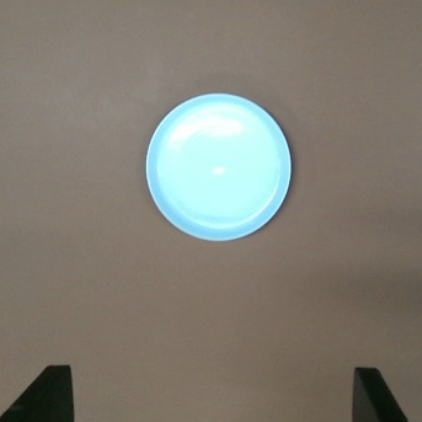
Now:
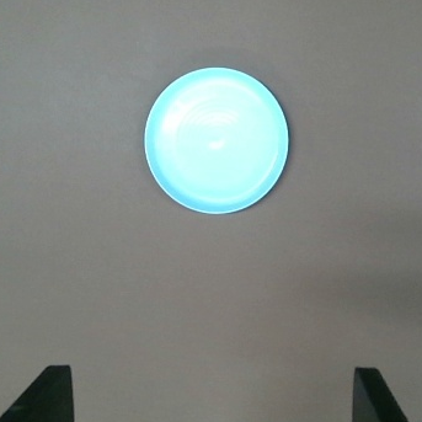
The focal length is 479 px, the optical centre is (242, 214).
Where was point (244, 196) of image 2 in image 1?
[245, 223]
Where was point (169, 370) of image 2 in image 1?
[165, 395]
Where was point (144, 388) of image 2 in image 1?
[140, 411]
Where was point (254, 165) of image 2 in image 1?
[255, 192]
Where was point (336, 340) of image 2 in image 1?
[334, 369]
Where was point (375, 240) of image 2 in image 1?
[376, 270]
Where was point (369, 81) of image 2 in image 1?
[374, 111]
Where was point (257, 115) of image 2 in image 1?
[260, 142]
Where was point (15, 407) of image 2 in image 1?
on the gripper
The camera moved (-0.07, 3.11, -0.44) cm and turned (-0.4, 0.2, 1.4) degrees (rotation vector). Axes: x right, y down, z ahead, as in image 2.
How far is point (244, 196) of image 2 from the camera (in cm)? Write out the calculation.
Same point in image 1: (245, 223)
Lens distortion: small
With the camera's turn undone = (245, 223) rotated by (0.4, -0.2, -1.4) degrees = (244, 220)
Shift in y = 220 − 196 = 24 px
Pixels from centre = 220 − 214 = 6 px
Depth = (focal length × move down − pixels from centre × move ahead) ÷ shift = (479 × 3.11 − 6 × (-0.44)) ÷ 24 = (1489.69 − (-2.64)) ÷ 24 = 1492.33 ÷ 24 = 62.2 cm
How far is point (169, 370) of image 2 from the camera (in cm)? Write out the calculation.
Same point in image 1: (165, 395)
Lens distortion: small
With the camera's turn undone = (165, 395) rotated by (0.4, -0.2, -1.4) degrees = (168, 393)
Shift in y = 393 − 370 = 23 px
Pixels from centre = 393 − 214 = 179 px
Depth = (focal length × move down − pixels from centre × move ahead) ÷ shift = (479 × 3.11 − 179 × (-0.44)) ÷ 23 = (1489.69 − (-78.76)) ÷ 23 = 1568.45 ÷ 23 = 68.2 cm
